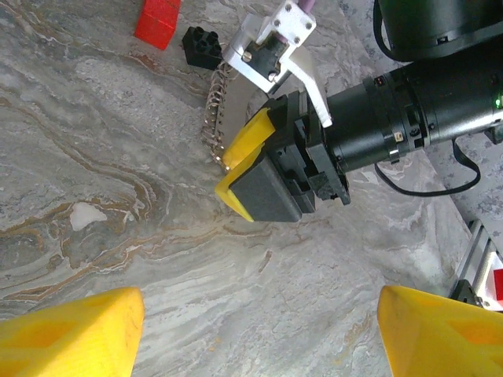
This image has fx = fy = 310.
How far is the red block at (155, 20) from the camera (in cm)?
25.3
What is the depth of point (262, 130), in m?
0.255
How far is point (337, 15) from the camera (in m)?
0.582
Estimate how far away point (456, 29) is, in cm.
15.4
